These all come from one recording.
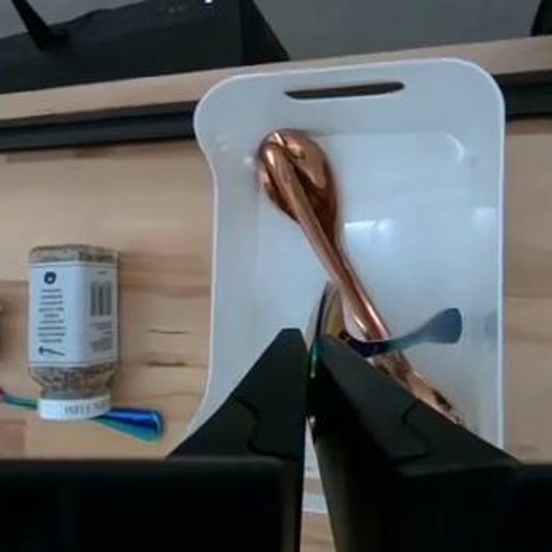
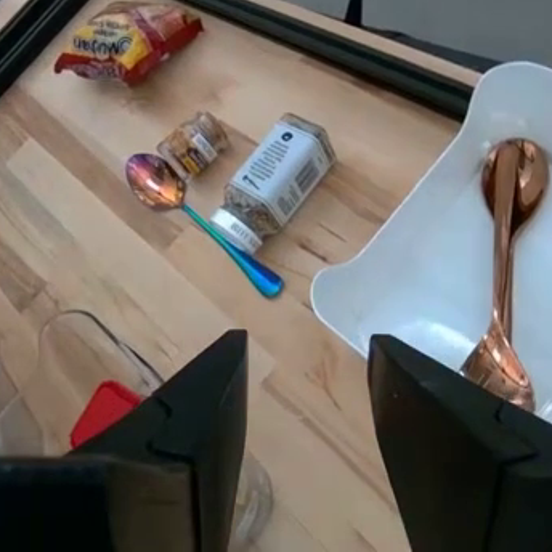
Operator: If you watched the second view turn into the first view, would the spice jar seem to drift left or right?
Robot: left
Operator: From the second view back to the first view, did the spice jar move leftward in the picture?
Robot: yes
